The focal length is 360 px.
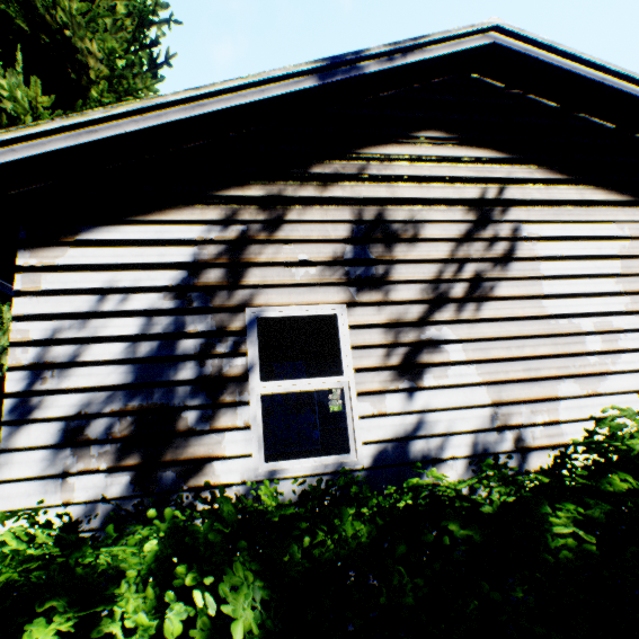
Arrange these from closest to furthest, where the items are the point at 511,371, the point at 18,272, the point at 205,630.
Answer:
the point at 205,630 < the point at 18,272 < the point at 511,371

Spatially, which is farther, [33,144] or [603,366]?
[603,366]

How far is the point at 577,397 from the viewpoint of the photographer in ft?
13.2

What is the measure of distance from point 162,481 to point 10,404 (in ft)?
4.81

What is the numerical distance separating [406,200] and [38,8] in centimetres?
1173

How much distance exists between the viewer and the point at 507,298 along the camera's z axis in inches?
164

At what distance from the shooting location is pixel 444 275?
4093 millimetres

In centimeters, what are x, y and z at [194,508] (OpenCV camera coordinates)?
(-85, 129, 240)

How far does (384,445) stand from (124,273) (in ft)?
9.96

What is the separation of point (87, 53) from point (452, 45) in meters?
10.8

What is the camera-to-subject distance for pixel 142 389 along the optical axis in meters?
3.22

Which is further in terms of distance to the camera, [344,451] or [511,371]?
[344,451]

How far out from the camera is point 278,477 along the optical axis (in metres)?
3.26

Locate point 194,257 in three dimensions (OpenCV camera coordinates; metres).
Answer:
(-1.27, -0.62, 3.61)

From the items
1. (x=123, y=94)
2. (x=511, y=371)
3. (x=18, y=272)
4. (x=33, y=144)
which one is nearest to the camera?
(x=33, y=144)

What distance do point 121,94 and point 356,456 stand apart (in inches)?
492

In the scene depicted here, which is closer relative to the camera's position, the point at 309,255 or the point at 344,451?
the point at 309,255

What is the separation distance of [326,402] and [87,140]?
849 inches

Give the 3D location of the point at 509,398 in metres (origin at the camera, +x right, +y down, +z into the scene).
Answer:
(2.01, 0.84, 3.88)

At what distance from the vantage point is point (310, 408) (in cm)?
1329

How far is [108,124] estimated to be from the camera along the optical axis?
10.6 feet

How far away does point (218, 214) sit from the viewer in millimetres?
3770

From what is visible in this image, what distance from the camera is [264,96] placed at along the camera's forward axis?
3.61m
